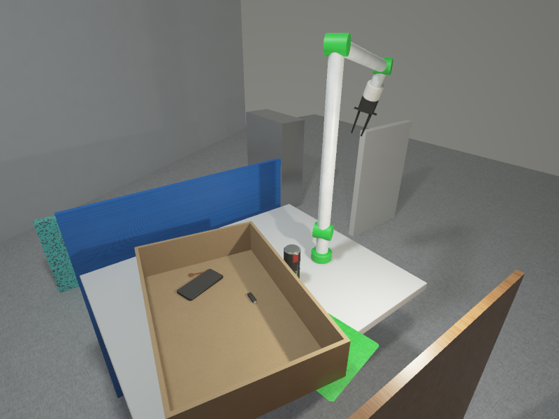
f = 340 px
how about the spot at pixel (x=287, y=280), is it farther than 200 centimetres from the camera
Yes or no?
No
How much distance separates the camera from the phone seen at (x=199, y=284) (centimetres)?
108.5
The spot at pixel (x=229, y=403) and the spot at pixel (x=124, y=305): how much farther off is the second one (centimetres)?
35.6
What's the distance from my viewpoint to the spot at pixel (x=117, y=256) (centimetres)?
128.5
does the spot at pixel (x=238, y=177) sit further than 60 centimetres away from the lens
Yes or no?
Yes
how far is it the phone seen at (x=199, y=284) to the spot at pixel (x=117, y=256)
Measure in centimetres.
41.7
